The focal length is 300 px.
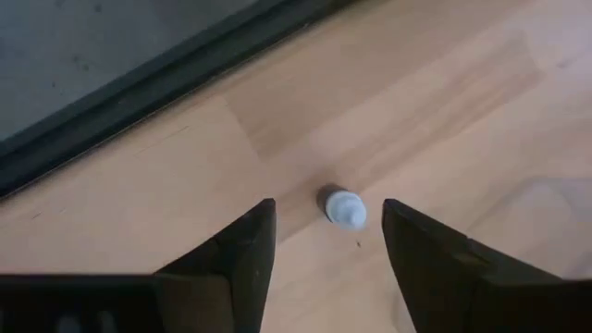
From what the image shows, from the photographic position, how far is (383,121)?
0.175 m

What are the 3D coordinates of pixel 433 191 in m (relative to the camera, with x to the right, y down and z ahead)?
(0.083, 0.015, 0.183)

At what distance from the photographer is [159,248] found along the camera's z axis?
6.45 inches

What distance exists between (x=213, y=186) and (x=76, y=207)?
2.81 inches

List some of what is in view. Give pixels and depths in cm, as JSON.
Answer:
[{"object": "tiny food coloring bottle", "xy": [344, 208], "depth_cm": 15.1}]

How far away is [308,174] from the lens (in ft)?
0.564

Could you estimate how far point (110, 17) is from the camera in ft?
0.485

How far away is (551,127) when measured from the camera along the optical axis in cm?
19.1

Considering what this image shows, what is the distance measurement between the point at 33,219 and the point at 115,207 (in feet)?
0.132

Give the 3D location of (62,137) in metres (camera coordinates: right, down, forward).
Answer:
(-0.118, -0.015, 0.149)

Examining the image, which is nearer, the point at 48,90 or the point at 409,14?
the point at 48,90

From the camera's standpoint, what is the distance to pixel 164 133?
0.523ft

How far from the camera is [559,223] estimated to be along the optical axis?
0.197 meters

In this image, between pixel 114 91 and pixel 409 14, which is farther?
pixel 409 14

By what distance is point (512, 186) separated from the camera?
190 millimetres

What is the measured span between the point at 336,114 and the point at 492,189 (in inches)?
4.40

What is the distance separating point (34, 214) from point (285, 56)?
155 mm
